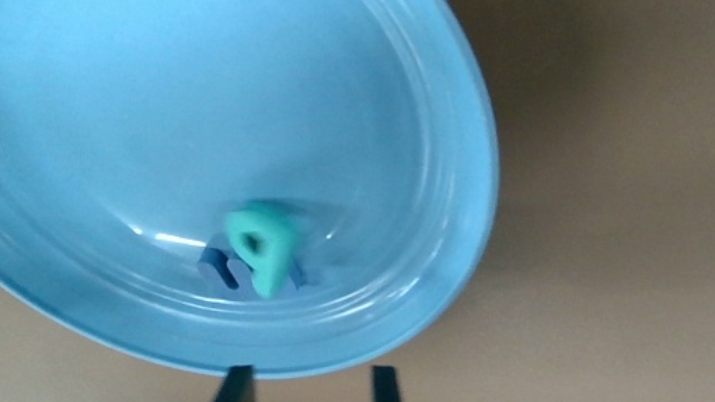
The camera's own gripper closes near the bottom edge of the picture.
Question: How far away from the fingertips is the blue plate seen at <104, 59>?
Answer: approximately 119 millimetres

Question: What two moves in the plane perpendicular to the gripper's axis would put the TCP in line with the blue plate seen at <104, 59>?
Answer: 61 millimetres to the left, then 101 millimetres up

